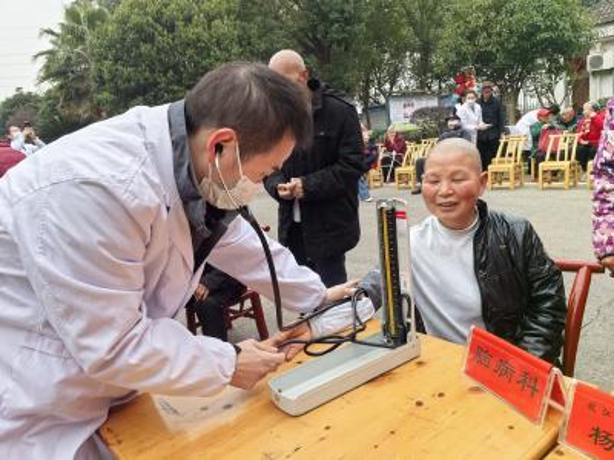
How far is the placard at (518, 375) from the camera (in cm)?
90.5
